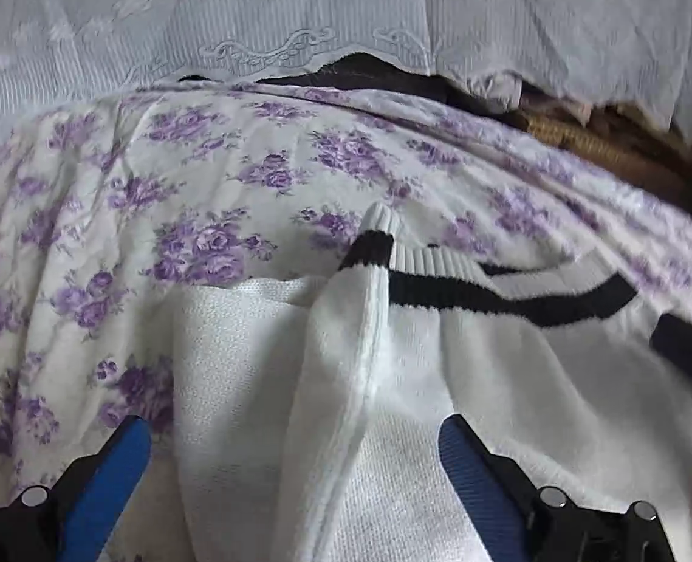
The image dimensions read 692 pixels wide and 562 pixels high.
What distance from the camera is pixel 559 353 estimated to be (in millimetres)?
196

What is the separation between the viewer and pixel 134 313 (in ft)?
0.584

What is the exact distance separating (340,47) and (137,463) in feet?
1.667

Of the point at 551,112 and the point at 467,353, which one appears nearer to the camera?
the point at 467,353

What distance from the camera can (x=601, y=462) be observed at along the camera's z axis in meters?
0.143

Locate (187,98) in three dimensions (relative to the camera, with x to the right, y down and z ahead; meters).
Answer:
(-0.160, -0.200, 0.339)

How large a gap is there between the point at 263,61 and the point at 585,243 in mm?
436

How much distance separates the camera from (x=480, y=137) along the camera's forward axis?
0.339 metres

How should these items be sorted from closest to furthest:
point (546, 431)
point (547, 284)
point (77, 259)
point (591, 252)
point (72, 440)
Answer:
1. point (72, 440)
2. point (546, 431)
3. point (77, 259)
4. point (547, 284)
5. point (591, 252)

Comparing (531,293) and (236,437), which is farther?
(531,293)

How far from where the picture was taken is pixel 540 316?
8.38 inches

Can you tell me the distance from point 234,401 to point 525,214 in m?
0.279

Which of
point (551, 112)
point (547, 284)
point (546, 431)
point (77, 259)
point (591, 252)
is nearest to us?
point (546, 431)

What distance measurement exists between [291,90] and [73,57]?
0.324 m

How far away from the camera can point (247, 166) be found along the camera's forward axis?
27.2 cm

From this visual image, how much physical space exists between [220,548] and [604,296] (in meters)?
0.289

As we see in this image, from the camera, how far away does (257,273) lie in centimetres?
21.0

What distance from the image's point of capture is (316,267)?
221 millimetres

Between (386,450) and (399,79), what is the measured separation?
1.622ft

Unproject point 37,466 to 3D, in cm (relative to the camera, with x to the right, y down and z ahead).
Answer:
(-13.6, 8.1, 10.8)

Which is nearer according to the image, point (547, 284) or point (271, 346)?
point (271, 346)

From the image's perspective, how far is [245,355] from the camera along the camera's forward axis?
0.151 m

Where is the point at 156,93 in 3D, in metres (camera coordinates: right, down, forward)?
(-0.209, -0.225, 0.354)
